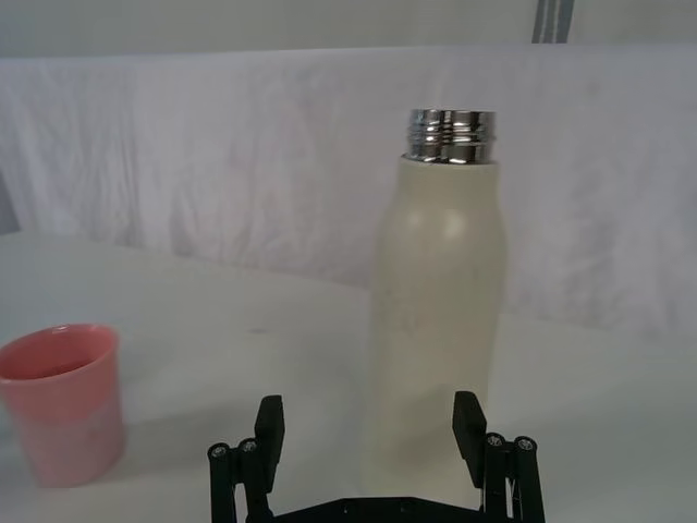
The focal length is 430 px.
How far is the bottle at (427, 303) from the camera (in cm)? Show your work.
Real span ≈ 5.9 cm
Edges: (373, 297), (497, 311)
Span in pixels = √((497 − 373)² + (311 − 297)²) = 125 px
Distance from the camera = focal length × real span / span in pixels = 430 × 5.9 / 125 = 20.3 cm
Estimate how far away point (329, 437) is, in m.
0.312
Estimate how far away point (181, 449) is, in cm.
29.6
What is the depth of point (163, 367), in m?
0.390
